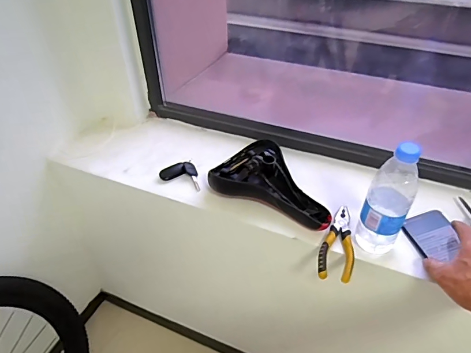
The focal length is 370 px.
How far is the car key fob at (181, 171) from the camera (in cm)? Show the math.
Edge pixels: (159, 174), (199, 186)
Physical span across the view ≈ 9.1 cm
Span in pixels = √((199 - 159)² + (186 - 174)²) = 42 px
Depth = focal length · physical span / span in pixels = 370 · 9.1 / 42 = 80.2 cm
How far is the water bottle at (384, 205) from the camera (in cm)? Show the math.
Edge pixels: (414, 142), (366, 251)
Physical span across the view ≈ 18.5 cm
Span in pixels = √((414 - 366)² + (251 - 142)²) = 119 px
Depth = focal length · physical span / span in pixels = 370 · 18.5 / 119 = 57.5 cm
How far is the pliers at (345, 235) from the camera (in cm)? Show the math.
Edge pixels: (337, 210), (326, 276)
Physical span across the view ≈ 11.6 cm
Span in pixels = √((337 - 326)² + (276 - 210)²) = 67 px
Depth = focal length · physical span / span in pixels = 370 · 11.6 / 67 = 64.1 cm
